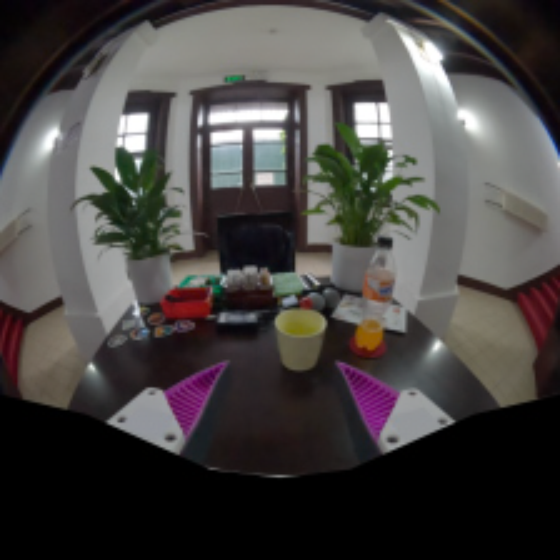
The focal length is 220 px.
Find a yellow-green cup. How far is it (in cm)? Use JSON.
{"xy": [301, 338], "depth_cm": 29.6}
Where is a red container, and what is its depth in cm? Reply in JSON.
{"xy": [186, 303], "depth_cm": 47.1}
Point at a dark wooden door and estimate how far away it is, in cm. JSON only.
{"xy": [251, 151], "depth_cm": 312.8}
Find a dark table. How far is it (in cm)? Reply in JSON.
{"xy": [276, 431], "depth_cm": 22.5}
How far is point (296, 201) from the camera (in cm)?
340.5
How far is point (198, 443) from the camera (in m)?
0.066
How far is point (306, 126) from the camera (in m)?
2.907
